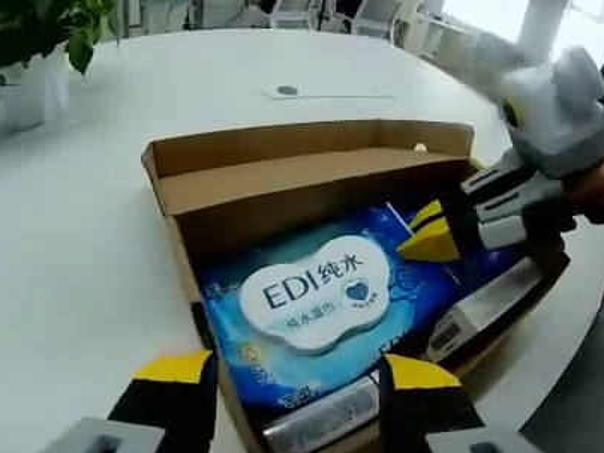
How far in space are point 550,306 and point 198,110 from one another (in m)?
0.564

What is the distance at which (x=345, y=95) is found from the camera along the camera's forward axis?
579mm

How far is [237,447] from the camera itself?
0.166 metres

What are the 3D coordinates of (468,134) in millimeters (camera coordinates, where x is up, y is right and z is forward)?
(98, 182, 300)

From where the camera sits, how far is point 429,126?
34.5 cm

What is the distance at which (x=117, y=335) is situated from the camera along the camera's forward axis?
0.664 ft

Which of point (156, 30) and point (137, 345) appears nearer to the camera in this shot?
point (137, 345)

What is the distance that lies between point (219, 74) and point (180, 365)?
61.4 cm

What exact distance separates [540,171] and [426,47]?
484.9 cm

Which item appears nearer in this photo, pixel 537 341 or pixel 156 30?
pixel 537 341

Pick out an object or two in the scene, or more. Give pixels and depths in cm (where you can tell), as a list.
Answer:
- open cardboard shoe box [322, 183]: 22.0 cm
- potted plant [30, 15]
- silver-white tube [322, 420]: 16.1 cm
- table [0, 255]

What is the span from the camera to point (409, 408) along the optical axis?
7.5 centimetres

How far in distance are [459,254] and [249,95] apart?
0.449 meters

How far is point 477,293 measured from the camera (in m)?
0.202

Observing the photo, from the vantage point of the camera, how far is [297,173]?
27.1cm

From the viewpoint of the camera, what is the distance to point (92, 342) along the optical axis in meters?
0.192

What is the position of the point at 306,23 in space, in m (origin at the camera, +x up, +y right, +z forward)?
(1.833, 0.044, 2.433)

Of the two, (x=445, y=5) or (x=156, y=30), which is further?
(x=445, y=5)
